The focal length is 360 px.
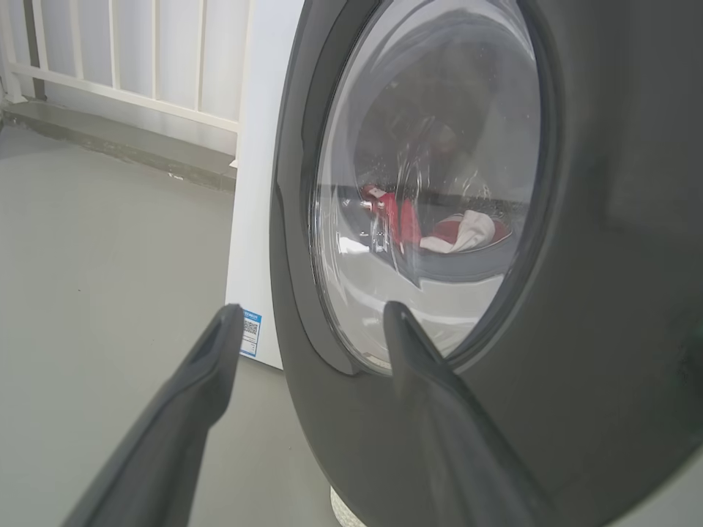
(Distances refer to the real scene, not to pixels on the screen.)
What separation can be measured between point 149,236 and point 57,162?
0.513m

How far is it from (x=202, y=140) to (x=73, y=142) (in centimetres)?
46.0

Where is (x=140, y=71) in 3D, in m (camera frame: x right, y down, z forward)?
(-0.718, -0.658, 1.163)

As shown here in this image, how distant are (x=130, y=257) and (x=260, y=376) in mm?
443

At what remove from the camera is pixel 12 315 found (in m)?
0.564

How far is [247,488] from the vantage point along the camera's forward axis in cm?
48.9

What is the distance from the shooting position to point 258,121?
0.461 meters

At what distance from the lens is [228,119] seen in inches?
46.48

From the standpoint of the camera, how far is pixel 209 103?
1180mm

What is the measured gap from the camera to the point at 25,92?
1226 millimetres

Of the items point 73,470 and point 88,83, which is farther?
point 88,83

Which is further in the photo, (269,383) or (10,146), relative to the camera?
(10,146)

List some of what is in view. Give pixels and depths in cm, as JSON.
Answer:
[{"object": "raised grey sill", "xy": [121, 138], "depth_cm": 119.7}]

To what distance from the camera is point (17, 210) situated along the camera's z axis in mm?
802

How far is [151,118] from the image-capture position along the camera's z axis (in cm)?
127.3

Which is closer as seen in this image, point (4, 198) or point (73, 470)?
point (73, 470)

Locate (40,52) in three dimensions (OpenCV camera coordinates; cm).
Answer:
(-110.7, -76.3, 116.0)

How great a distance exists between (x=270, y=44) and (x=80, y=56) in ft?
4.010
